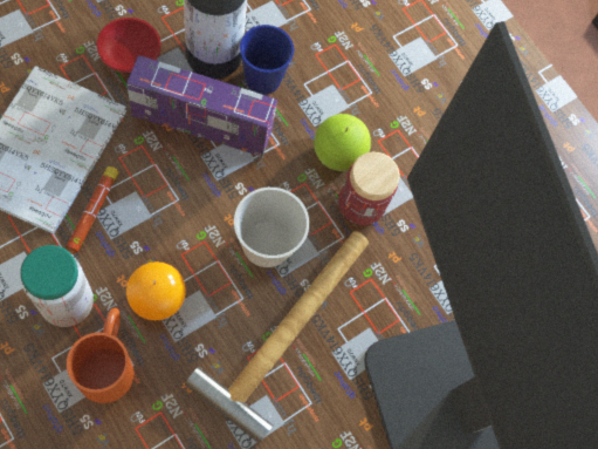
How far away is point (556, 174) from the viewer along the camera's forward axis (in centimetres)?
64.5

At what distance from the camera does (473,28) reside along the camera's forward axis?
1.233 meters

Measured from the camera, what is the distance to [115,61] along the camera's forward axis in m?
1.148

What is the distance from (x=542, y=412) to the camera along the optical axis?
2.513 ft

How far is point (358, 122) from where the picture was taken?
1.093 m

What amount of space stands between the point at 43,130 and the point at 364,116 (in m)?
0.416

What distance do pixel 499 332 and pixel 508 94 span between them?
0.247 metres

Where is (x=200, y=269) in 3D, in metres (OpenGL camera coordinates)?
(-0.121, -0.055, -1.070)

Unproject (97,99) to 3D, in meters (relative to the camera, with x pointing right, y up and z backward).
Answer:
(-0.259, 0.161, -1.120)

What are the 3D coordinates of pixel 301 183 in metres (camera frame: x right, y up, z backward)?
(0.003, 0.053, -1.123)

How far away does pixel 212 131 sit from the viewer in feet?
3.620

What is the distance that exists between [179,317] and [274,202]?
0.590 ft

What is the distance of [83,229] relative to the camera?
1056 millimetres

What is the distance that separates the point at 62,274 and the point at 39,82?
32.1cm

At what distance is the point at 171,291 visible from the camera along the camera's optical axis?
3.272ft

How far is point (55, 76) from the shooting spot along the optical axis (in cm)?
112.4
